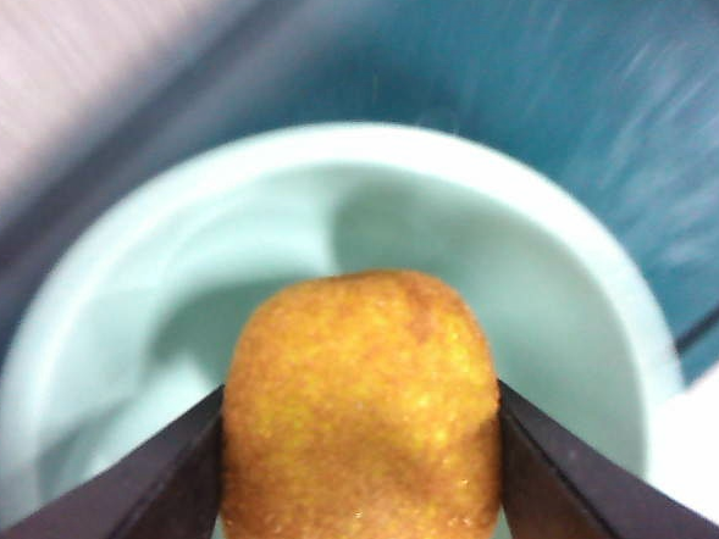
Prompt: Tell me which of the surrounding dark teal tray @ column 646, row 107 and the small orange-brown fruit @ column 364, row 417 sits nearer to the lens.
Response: small orange-brown fruit

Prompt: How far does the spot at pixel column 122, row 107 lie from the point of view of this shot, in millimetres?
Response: 156

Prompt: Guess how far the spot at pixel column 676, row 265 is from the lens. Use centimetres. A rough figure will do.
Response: 17

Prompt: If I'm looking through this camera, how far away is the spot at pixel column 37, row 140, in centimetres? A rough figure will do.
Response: 16

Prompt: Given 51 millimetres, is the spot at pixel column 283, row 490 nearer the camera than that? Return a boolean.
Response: false

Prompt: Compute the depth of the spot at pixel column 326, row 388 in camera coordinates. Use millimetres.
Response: 95

